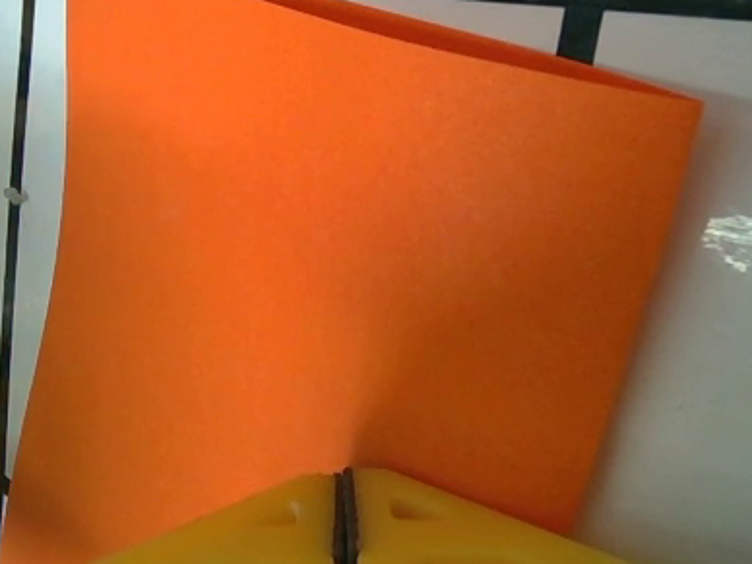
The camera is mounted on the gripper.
For a straight-on approach to the orange paper at (363, 233), shift the end effector 0 cm right and 3 cm up.
The orange paper at (363, 233) sits 9 cm from the camera.
